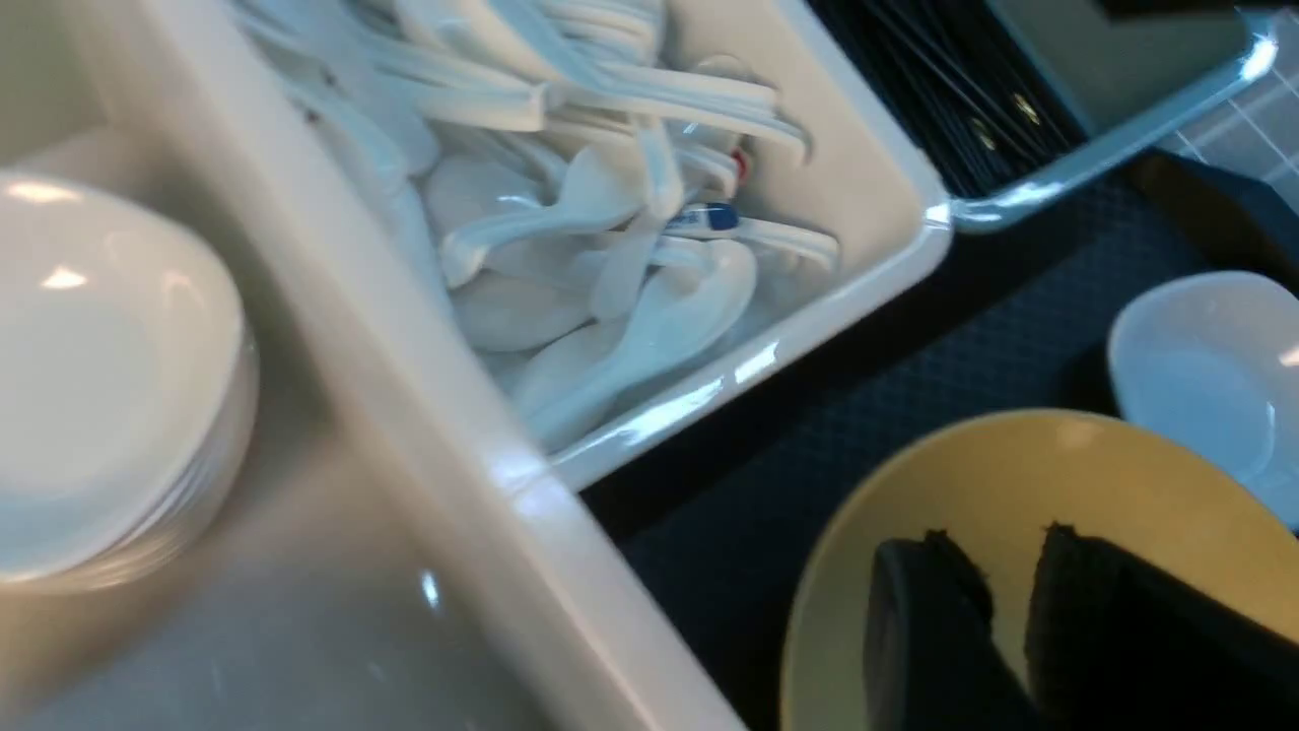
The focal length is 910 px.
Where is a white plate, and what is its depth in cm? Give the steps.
Location: (119, 297)
Endpoints: (122, 201), (122, 535)
Apparent size = 535 - 201 = 334 px
Physical size: about 11.4 cm
Distance from the camera = focal length * physical size / apparent size = 910 * 11.4 / 334 = 31.1 cm
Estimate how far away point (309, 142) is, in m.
0.283
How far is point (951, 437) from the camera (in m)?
0.357
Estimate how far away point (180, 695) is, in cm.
34.2
